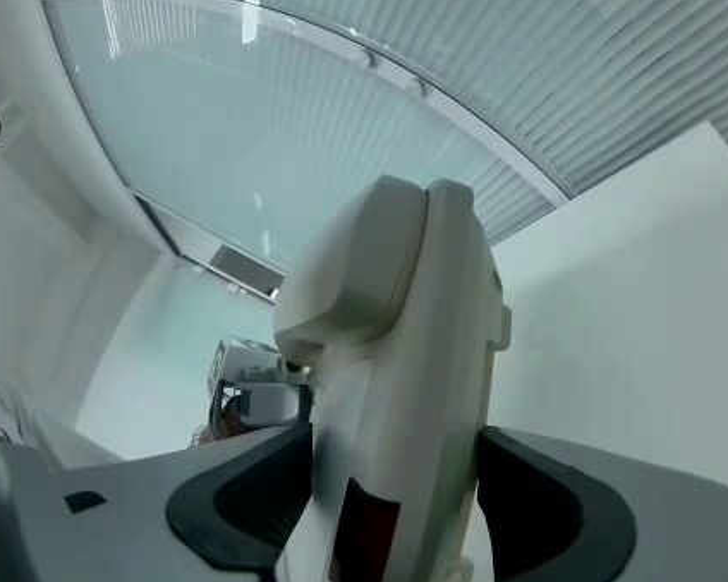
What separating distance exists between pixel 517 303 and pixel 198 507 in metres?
0.44

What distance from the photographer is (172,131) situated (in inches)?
25.66

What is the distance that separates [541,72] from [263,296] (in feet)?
7.03

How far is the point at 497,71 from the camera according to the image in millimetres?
282

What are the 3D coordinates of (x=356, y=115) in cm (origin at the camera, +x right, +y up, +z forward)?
(-2.1, 33.3, 44.4)

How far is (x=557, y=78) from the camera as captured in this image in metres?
0.24

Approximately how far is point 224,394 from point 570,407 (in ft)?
1.18

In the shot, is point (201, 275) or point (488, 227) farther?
point (201, 275)

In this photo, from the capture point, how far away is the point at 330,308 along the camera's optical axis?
0.09m

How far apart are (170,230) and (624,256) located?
229.2 cm

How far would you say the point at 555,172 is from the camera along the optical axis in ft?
1.18

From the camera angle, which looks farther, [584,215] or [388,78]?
[388,78]

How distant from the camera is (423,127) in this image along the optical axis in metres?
0.41

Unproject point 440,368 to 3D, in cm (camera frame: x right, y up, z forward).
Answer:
(2.3, -2.3, 7.4)

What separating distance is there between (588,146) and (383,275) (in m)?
0.46

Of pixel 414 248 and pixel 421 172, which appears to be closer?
pixel 414 248

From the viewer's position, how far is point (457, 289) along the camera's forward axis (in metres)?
0.08

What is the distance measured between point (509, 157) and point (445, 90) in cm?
15.4

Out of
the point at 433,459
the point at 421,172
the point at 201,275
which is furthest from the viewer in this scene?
the point at 201,275

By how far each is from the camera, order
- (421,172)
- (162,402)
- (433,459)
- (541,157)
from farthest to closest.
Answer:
(162,402), (421,172), (541,157), (433,459)

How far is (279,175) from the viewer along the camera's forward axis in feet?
2.21

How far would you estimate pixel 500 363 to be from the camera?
0.36 meters

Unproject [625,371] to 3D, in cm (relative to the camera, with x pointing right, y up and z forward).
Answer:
(25.2, -7.9, 17.3)
